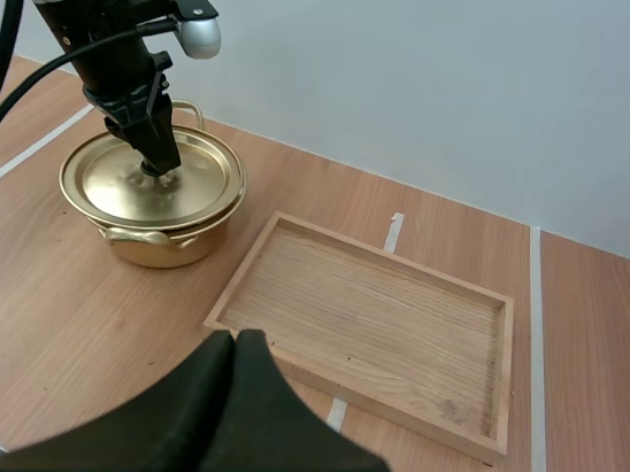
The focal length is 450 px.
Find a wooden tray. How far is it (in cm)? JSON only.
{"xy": [408, 342], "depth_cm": 40.9}
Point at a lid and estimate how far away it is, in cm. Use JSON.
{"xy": [105, 184], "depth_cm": 41.6}
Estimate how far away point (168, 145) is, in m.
0.371
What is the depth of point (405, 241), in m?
0.510
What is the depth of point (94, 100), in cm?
33.4
